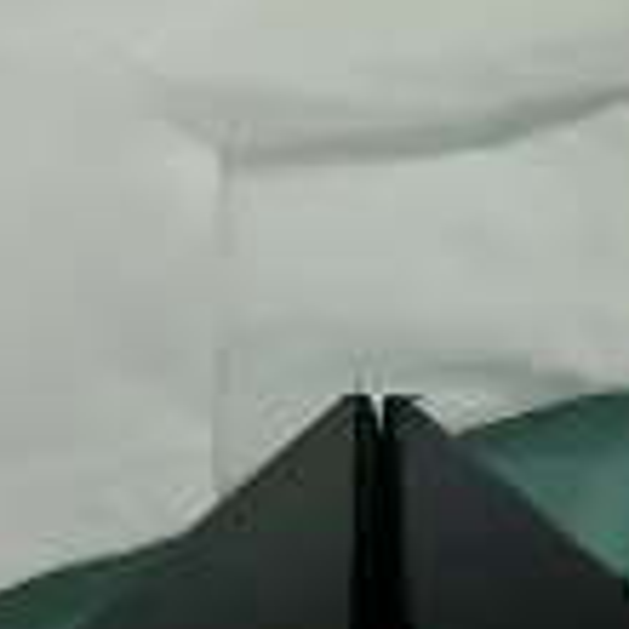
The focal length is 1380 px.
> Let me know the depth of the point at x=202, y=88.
298 mm
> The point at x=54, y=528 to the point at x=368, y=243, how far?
95 mm
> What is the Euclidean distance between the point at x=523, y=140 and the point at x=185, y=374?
103 mm
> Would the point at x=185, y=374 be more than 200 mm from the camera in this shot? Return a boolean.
true
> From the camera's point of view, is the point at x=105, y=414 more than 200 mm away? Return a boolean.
true
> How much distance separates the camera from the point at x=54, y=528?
294 mm
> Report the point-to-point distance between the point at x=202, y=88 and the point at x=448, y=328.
85 mm
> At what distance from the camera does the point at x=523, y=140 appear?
337 mm
